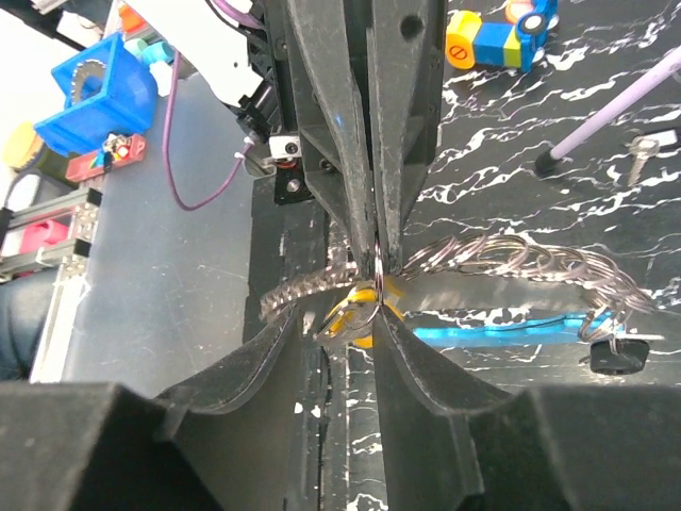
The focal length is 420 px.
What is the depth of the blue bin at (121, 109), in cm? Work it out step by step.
Actual size: about 24.9 cm
Edge pixels: (38, 132), (149, 72)
Apparent size = sqrt((149 - 38)^2 + (132 - 72)^2) = 126 px
Distance from the camera = focal length * actual size / apparent size = 420 * 24.9 / 126 = 83.0 cm
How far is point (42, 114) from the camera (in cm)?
215.5
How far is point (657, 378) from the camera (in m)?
0.361
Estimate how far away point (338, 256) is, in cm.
55.5
